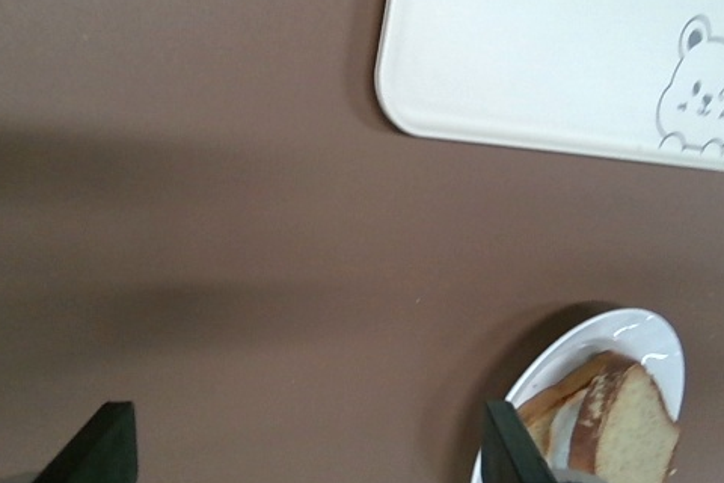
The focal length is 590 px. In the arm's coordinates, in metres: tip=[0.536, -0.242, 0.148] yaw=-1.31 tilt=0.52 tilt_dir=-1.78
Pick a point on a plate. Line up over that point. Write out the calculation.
Plate: at (641, 335)
Spot straight below the gripper: (189, 238)
Offset right in the image ≈ 0.323 m
Offset up in the image ≈ -0.140 m
Image right, in the arm's axes = (cos(yaw), sin(yaw)) = (cos(-1.31), sin(-1.31)) = (0.258, -0.966)
Image up, in the arm's axes = (-sin(yaw), cos(yaw)) = (0.966, 0.258)
Move = offset right × image right + offset up × image up = 0.323 × (0.258, -0.966) + (-0.140) × (0.966, 0.258) = (-0.052, -0.348) m
Goal = tip + move = (0.536, -0.242) + (-0.052, -0.348) = (0.484, -0.590) m
Length of the move = √((-0.052)² + (-0.348)²) = 0.352 m
Lined up to begin with (within 0.02 m)? 0.352 ≥ 0.02, so no
